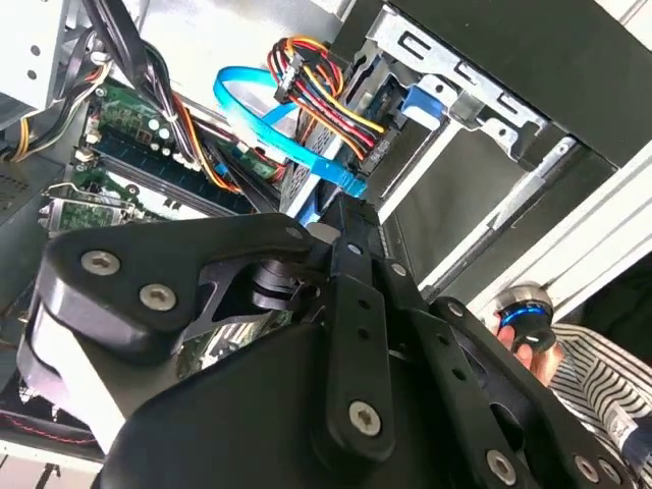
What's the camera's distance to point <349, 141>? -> About 18.0cm from the camera.
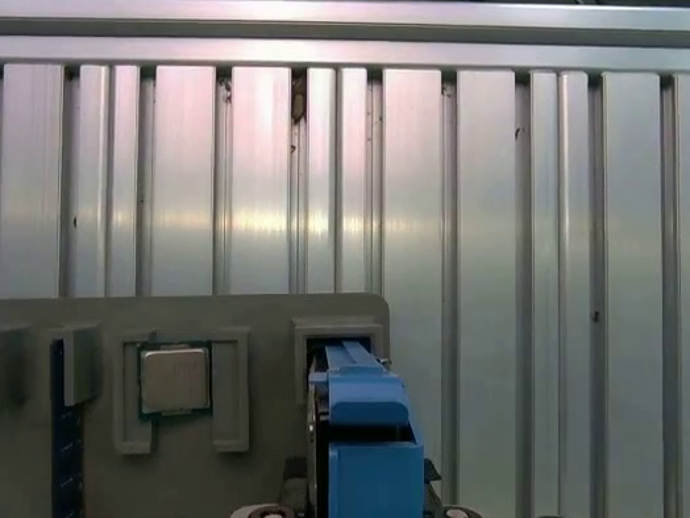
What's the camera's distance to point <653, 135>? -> About 29.2cm from the camera.
